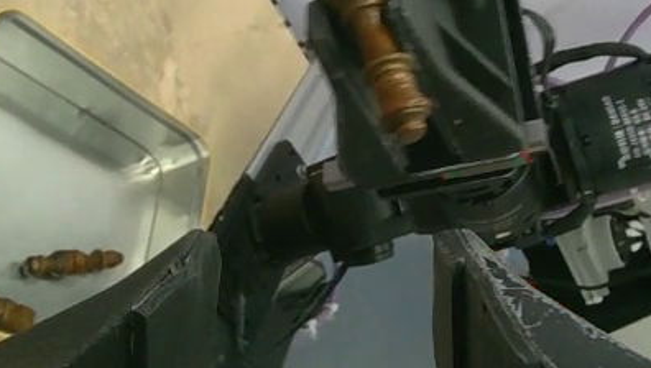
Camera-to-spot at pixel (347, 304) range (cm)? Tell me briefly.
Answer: The depth of the spot at pixel (347, 304) is 72.0 centimetres.
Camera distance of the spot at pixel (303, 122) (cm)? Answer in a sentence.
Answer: The range from the camera to the spot at pixel (303, 122) is 74.9 centimetres.
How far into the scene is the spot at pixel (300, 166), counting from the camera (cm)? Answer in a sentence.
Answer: The distance from the camera to the spot at pixel (300, 166) is 69.7 centimetres.
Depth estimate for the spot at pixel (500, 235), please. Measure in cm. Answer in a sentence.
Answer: Measured from the camera, the spot at pixel (500, 235) is 34.4 centimetres away.
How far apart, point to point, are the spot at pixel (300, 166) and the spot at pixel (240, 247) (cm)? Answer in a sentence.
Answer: A straight line from the spot at pixel (300, 166) to the spot at pixel (240, 247) would be 12.9 centimetres long.
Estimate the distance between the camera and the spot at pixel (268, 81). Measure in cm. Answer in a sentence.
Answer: The spot at pixel (268, 81) is at a depth of 72.0 centimetres.
